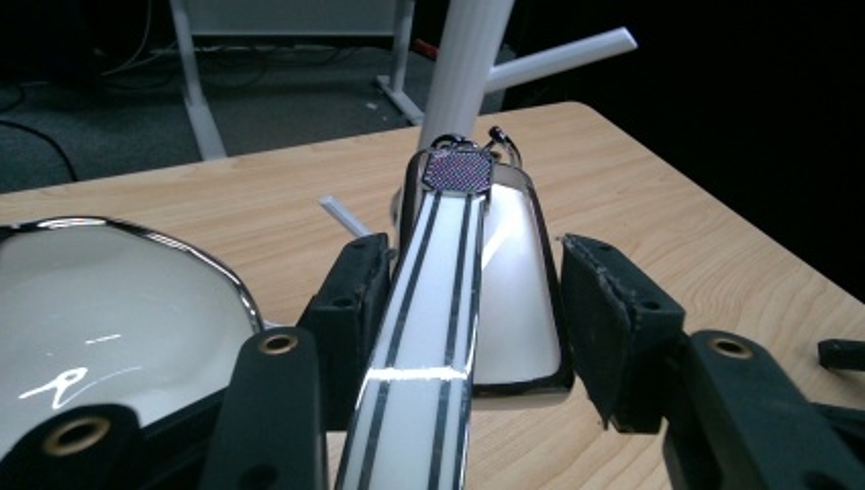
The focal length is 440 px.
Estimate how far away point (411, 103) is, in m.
1.802
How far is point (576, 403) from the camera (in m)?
0.291
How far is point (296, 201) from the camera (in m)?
0.371
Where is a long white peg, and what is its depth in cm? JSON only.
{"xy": [555, 60], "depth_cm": 14.5}
